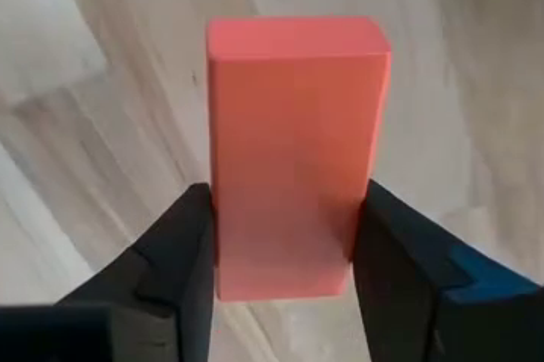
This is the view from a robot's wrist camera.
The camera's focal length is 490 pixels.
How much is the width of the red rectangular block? Somewhere near 1.1 inches.
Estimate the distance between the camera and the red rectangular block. It's about 2.9 inches away.
